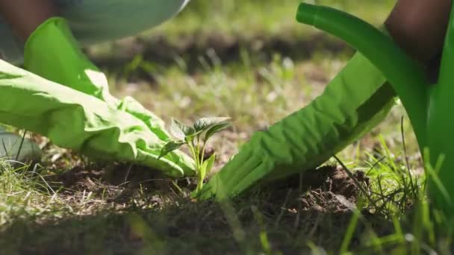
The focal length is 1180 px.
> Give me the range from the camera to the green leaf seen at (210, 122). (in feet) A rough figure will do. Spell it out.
five feet
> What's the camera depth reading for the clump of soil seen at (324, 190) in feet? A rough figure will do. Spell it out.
five feet
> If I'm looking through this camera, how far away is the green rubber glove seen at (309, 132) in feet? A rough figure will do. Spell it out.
five feet
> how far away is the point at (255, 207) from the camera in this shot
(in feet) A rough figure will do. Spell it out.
four feet
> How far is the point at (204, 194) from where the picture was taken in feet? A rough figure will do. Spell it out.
five feet
